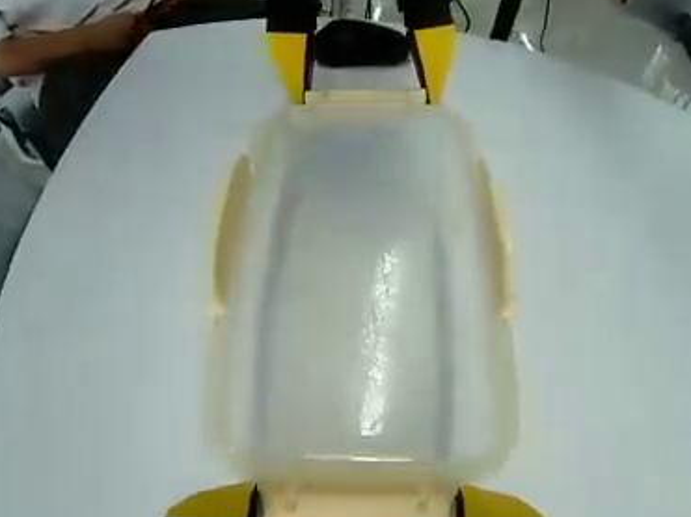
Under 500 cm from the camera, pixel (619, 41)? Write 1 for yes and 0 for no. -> 1
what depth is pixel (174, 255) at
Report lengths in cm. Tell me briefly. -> The distance between the lens and pixel (174, 255) is 24.8 cm.
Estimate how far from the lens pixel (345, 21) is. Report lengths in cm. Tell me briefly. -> In this image, the depth of pixel (345, 21) is roughly 34.7 cm.
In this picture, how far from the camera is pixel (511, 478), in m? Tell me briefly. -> From the lens, pixel (511, 478) is about 0.186 m away.
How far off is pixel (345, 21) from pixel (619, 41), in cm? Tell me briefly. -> Between pixel (619, 41) and pixel (345, 21), the distance is 317.9 cm.
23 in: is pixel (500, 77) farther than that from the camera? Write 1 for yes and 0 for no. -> 0
